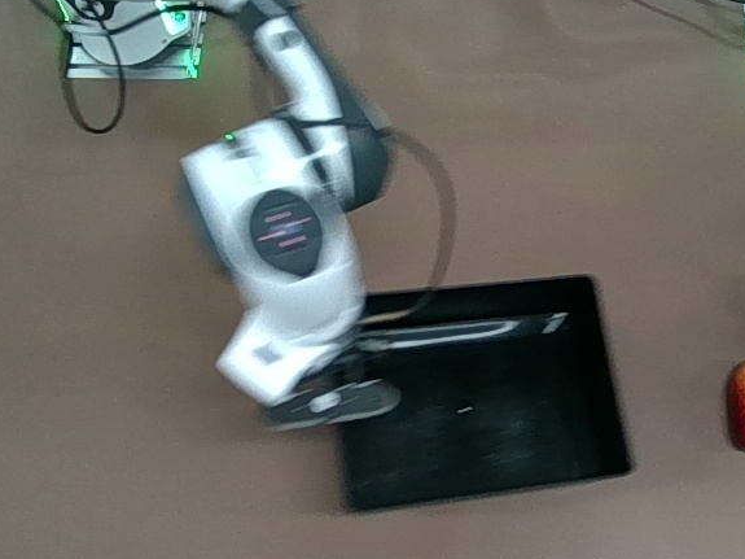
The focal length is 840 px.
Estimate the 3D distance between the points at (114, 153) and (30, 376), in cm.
34.3
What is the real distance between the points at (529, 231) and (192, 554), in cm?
61.1
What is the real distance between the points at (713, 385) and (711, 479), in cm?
12.4
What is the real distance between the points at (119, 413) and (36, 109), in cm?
49.6
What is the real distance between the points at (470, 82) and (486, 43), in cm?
7.2
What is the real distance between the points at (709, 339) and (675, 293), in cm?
7.6
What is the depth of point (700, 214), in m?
1.188
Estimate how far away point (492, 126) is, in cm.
122.4
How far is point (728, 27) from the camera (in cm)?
128.6
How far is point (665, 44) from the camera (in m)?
1.271
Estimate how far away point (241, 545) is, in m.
1.034
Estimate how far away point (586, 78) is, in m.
1.258
